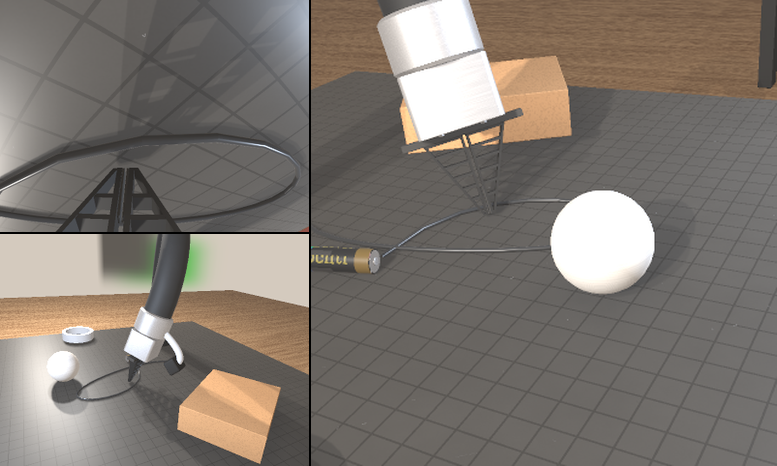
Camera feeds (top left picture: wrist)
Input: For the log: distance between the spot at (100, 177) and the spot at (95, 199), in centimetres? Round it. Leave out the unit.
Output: 2
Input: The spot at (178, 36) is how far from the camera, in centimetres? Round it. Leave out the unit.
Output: 7
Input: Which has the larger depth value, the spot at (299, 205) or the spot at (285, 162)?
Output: spot at (299, 205)
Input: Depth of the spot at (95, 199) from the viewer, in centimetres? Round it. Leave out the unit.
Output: 9
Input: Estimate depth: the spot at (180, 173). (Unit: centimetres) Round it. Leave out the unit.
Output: 12
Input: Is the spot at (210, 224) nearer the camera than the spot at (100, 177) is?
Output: No
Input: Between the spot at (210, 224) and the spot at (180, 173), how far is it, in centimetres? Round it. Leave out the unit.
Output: 9
